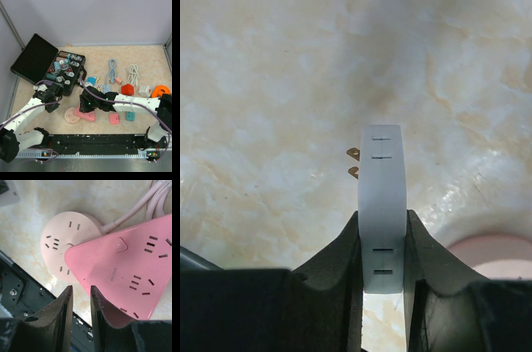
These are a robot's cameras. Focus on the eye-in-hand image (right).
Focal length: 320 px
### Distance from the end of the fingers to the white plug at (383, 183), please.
approx. 0.05 meters

